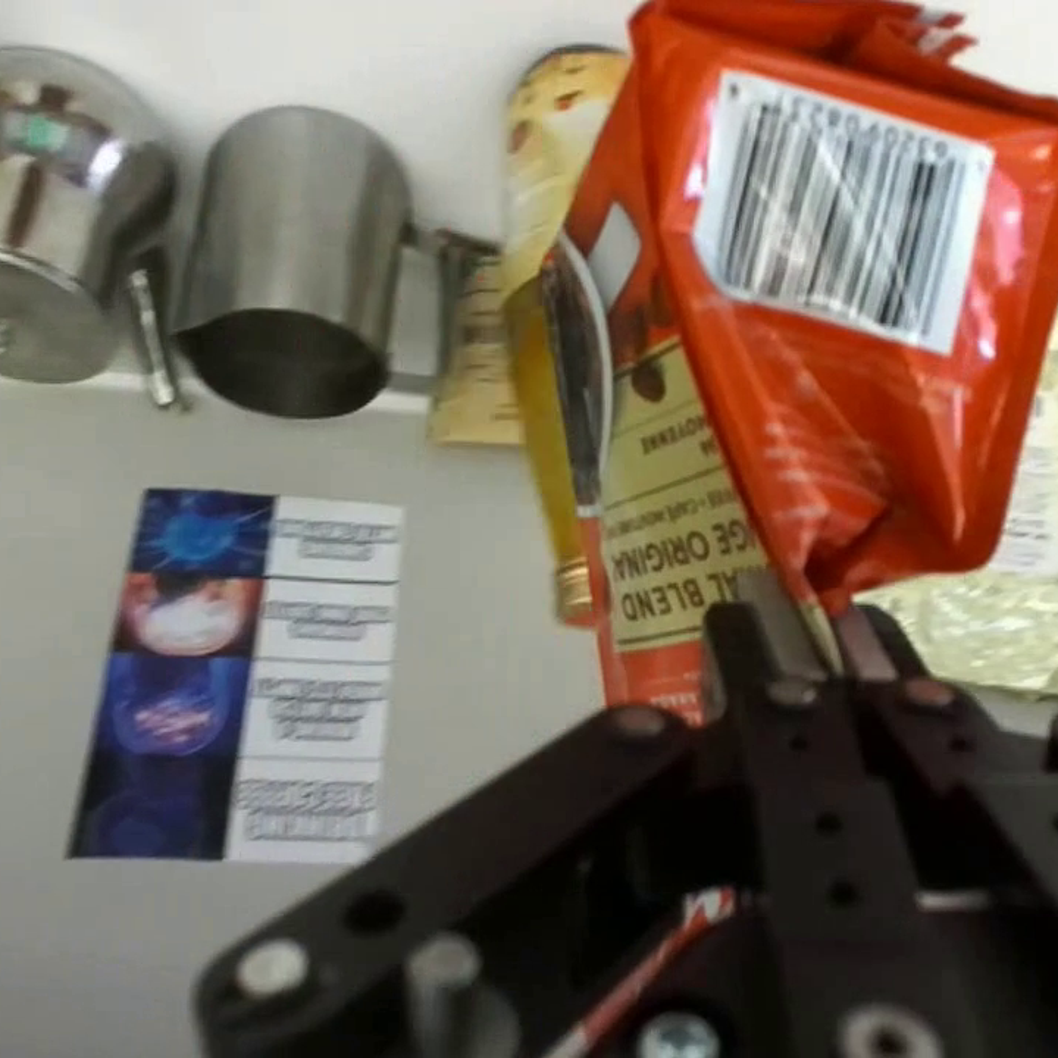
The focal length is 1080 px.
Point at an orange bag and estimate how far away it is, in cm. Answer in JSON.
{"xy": [807, 262], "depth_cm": 14.8}
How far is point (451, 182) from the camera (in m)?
0.592
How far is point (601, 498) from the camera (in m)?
0.181
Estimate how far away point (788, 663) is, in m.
0.141
